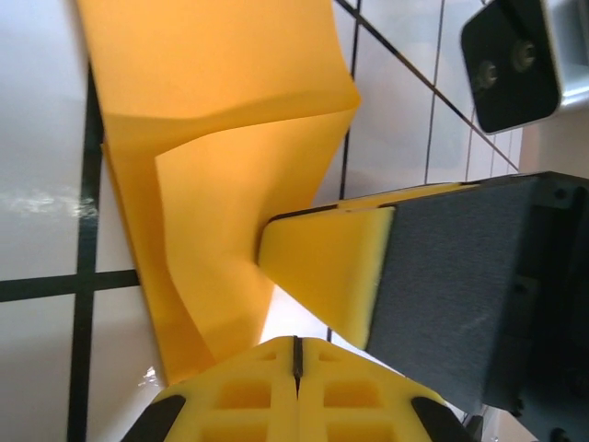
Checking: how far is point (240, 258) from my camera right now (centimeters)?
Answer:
10 cm.
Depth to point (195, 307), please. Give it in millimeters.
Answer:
96 mm.
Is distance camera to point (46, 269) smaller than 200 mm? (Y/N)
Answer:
Y.
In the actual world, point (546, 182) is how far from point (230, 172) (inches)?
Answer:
3 in.
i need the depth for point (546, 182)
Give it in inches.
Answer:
3 in.
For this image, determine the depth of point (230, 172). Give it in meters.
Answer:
0.10 m.
